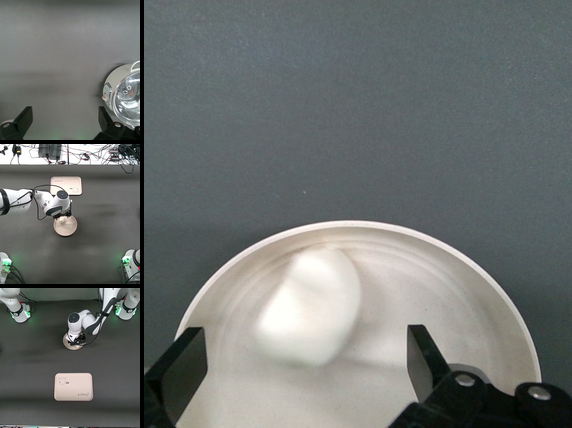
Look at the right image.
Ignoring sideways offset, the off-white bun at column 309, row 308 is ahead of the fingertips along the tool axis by 2.7 cm.
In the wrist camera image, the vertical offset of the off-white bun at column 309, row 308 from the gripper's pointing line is 1.0 cm up.
